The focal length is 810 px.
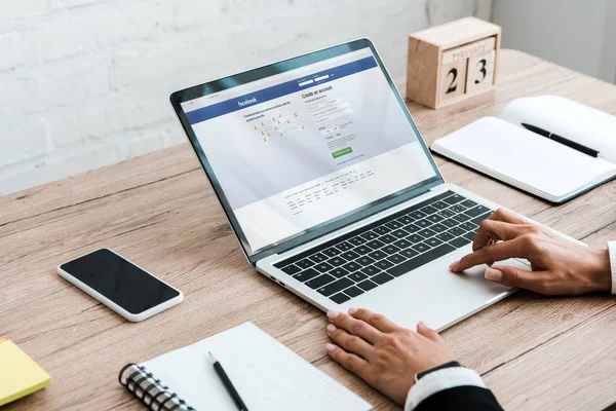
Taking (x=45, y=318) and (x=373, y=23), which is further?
(x=373, y=23)

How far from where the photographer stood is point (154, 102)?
246 cm

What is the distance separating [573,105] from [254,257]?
80 centimetres

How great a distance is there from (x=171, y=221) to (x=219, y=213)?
8 centimetres

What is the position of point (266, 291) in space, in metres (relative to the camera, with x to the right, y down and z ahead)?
(-0.06, 0.12, 1.13)

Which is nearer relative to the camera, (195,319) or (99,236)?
(195,319)

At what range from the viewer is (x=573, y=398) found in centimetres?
91

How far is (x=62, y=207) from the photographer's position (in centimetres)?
135

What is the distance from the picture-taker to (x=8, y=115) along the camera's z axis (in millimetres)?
2174

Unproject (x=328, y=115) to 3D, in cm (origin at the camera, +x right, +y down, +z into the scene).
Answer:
(3, -15, 130)

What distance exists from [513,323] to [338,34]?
1904mm

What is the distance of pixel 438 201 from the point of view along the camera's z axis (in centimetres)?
132

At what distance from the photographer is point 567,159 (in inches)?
57.1

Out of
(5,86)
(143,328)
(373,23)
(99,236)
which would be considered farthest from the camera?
(373,23)

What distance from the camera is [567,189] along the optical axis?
1.36 metres

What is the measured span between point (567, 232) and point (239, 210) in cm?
51

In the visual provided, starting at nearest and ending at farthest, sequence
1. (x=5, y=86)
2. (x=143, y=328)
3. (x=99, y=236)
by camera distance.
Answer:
(x=143, y=328) → (x=99, y=236) → (x=5, y=86)

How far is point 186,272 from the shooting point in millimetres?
1166

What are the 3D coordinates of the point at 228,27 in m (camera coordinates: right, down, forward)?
(-0.25, -0.56, 2.52)

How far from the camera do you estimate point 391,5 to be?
2846 millimetres

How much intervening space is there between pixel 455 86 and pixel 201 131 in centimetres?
73

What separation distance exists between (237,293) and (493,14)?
2.35 m

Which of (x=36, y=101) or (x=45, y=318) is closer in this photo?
(x=45, y=318)
